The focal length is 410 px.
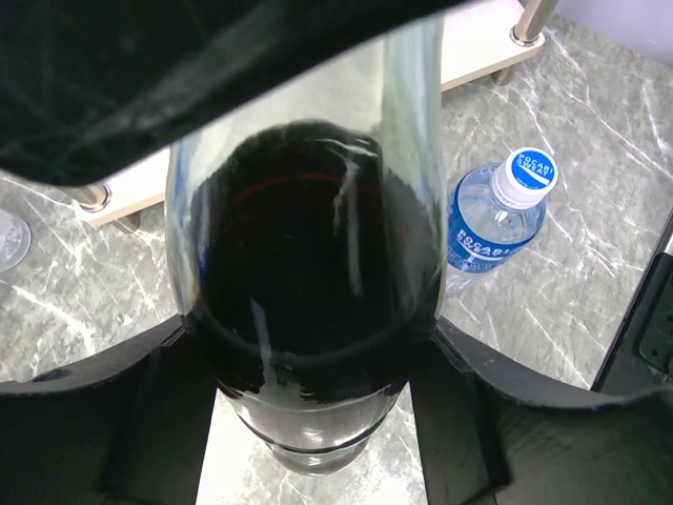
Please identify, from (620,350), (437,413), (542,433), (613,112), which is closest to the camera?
(542,433)

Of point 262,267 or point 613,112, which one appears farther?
point 613,112

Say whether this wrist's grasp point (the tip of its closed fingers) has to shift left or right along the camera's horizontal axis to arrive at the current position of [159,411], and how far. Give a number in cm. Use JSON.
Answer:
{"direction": "left", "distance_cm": 3.2}

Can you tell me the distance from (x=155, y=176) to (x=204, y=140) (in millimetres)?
346

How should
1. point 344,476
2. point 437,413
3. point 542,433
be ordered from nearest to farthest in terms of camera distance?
point 542,433
point 437,413
point 344,476

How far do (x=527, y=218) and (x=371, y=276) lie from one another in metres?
0.21

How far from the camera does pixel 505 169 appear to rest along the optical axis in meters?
0.23

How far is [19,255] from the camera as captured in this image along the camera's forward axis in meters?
0.42

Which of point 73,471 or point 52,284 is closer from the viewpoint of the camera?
point 73,471

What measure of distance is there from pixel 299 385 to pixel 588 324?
0.41 meters

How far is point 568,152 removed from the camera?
46.7 centimetres

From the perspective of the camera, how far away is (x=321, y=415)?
0.336ft

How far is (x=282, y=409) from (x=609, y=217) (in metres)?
0.47

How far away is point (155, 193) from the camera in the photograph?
38.0 centimetres

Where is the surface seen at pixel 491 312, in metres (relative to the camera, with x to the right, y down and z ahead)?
(0.158, 0.058, 0.413)

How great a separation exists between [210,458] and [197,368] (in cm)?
31.5

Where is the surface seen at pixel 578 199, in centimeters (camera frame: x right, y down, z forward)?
(26.9, -6.2, 45.0)

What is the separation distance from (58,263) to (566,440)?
493 millimetres

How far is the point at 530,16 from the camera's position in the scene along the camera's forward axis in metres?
0.40

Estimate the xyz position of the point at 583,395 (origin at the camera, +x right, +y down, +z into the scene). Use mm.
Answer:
(40, 22, 65)

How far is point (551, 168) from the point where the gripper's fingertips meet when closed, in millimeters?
164

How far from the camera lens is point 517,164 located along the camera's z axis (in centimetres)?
22.9

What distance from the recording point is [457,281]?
1.244 feet

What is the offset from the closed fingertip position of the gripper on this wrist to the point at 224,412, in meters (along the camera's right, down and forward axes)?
(-0.098, 0.130, 0.235)

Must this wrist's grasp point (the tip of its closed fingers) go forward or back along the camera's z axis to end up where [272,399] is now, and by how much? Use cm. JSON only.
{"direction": "back", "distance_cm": 5.1}

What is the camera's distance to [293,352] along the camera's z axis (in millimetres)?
86

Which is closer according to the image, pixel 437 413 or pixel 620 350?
pixel 437 413
